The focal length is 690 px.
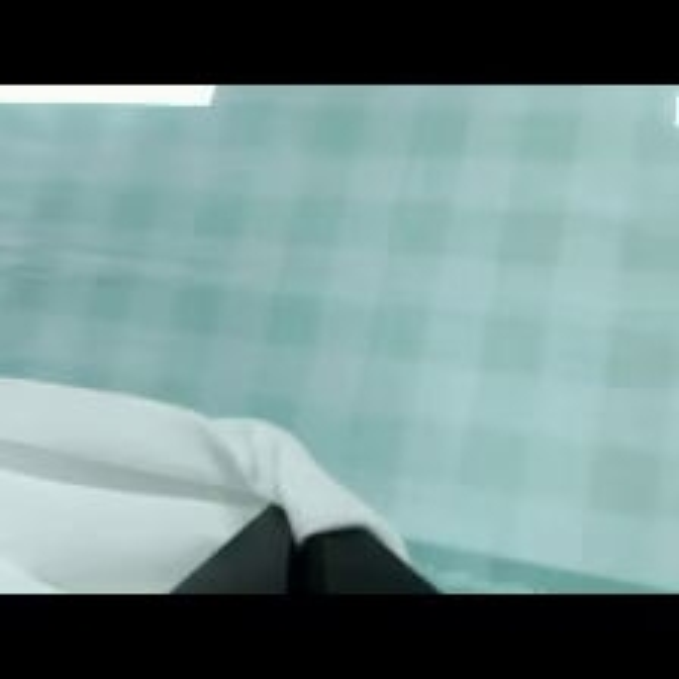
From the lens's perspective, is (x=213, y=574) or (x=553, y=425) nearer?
(x=213, y=574)

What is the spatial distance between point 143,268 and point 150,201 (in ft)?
0.20

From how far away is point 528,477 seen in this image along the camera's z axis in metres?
0.46

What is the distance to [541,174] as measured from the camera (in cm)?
50.7

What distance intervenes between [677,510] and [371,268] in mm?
260

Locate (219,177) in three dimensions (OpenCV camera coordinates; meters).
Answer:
(-0.062, -0.167, 0.578)

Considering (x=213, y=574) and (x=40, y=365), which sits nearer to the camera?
(x=213, y=574)

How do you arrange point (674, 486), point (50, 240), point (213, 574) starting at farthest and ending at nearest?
1. point (50, 240)
2. point (674, 486)
3. point (213, 574)

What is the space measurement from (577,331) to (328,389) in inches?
6.91

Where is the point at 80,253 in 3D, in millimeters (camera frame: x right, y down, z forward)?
(-183, -106, 594)

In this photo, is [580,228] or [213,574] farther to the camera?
[580,228]

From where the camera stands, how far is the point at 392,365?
500 mm

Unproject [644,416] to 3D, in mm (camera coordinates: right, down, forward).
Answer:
(225, 26, 449)

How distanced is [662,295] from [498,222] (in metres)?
0.12

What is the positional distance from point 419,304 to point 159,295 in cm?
21.0

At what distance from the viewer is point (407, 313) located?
1.667ft

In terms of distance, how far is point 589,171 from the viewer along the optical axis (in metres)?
0.50

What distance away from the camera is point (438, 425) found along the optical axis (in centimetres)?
48.1

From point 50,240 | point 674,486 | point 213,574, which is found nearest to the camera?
point 213,574

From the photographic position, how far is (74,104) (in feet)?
2.07

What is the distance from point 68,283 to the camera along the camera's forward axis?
23.18 inches

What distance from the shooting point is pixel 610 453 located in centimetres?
44.9

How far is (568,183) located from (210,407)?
308 millimetres
